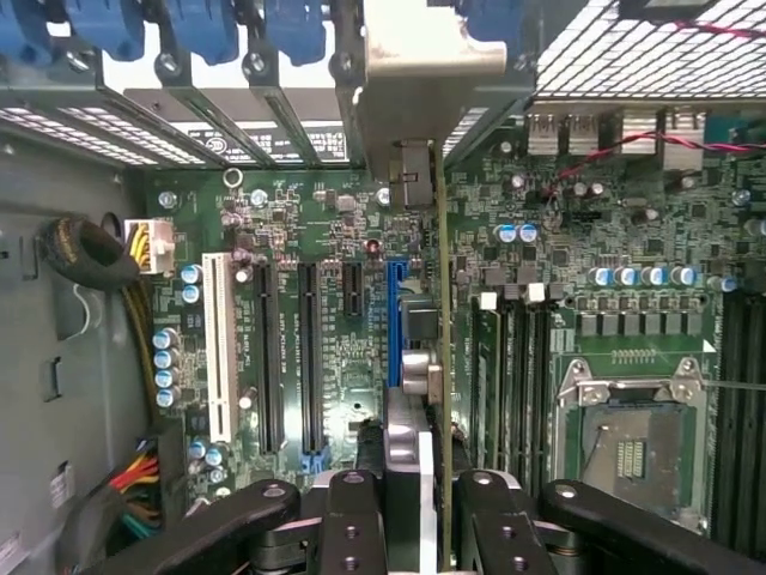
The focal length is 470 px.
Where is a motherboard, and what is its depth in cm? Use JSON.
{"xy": [589, 288], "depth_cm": 22.5}
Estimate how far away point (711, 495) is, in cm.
23.6
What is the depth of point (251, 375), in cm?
22.3
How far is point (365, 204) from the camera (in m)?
0.219
